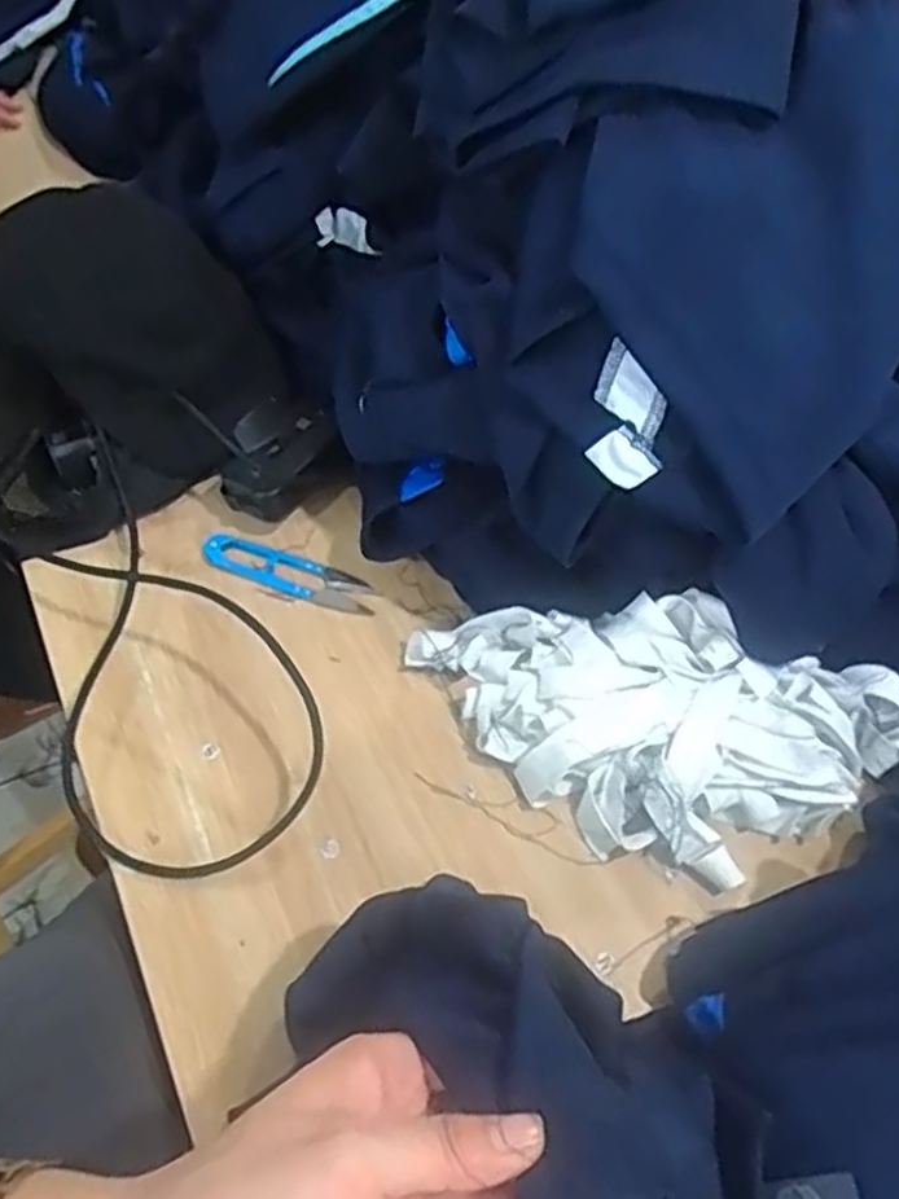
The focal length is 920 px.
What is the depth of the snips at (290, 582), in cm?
61.4
